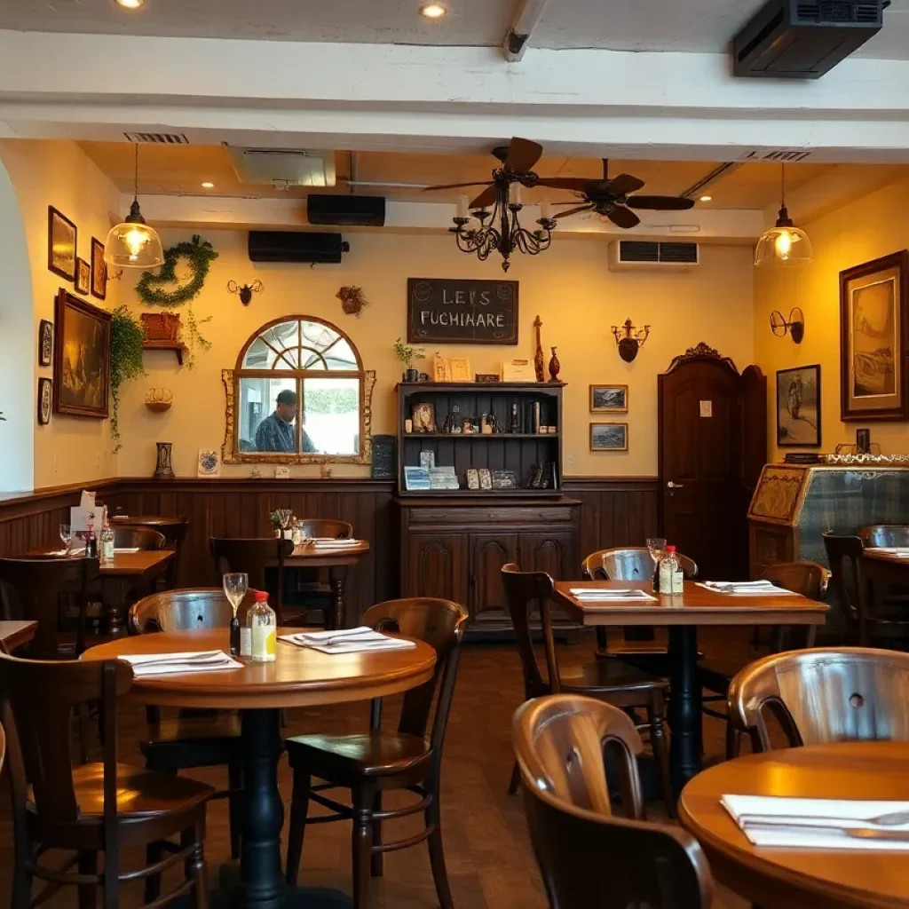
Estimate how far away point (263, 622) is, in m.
2.900
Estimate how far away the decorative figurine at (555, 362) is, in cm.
826.6
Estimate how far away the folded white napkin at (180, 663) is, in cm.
278.3
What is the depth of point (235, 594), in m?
3.057
